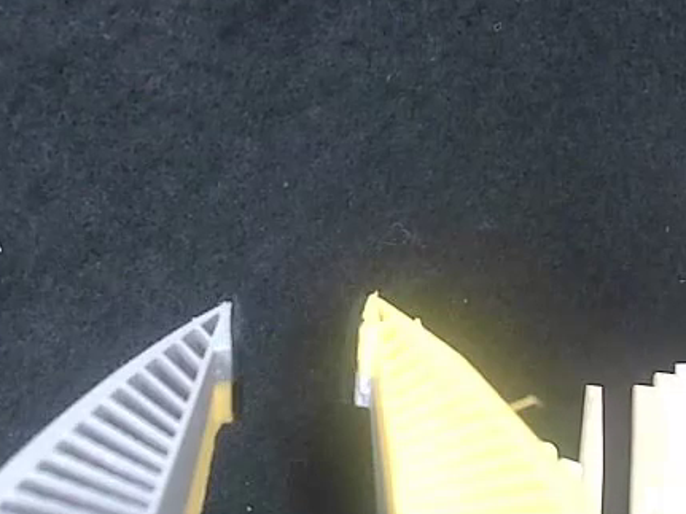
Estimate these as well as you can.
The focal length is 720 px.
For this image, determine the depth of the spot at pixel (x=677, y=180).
About 19.4 cm from the camera.
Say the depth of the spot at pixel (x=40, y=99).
16.5 cm.
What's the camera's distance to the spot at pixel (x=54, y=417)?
Depth: 15.8 cm.
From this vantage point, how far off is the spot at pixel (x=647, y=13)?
About 19.8 cm.
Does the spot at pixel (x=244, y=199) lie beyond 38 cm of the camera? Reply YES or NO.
NO
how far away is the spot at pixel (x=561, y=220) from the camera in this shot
The spot at pixel (x=561, y=220) sits about 18.7 cm away.
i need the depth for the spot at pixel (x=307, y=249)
Maybe 17.4 cm.
